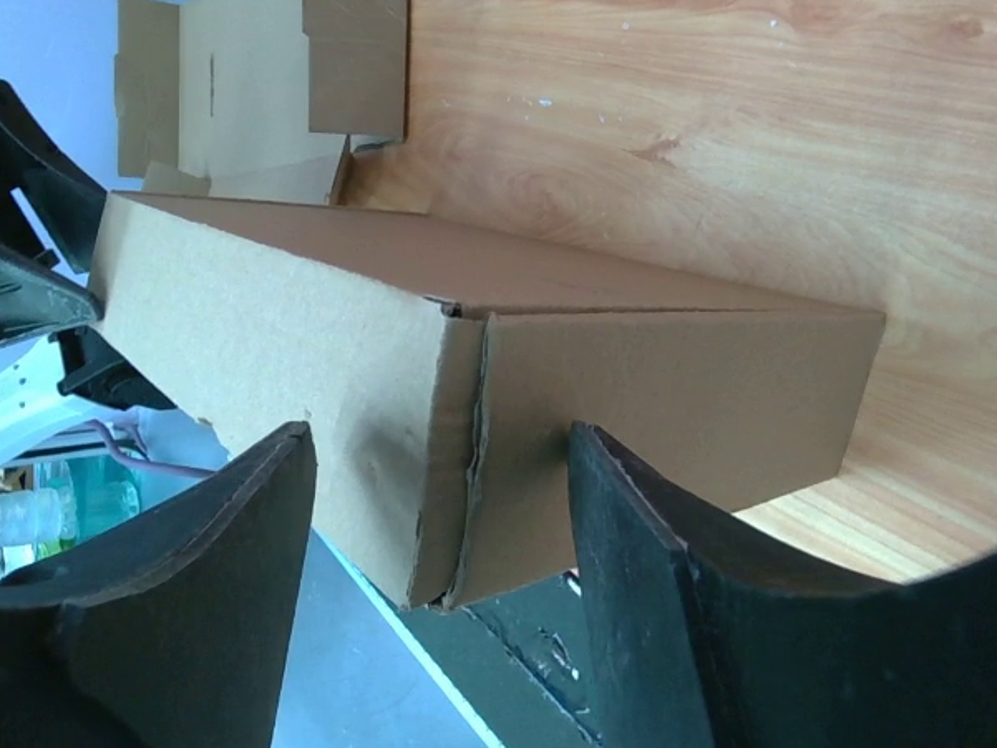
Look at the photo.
(1) how far ahead of the gripper tips is the cardboard at pixel (418,332) along its axis
Solution: 0.2 inches
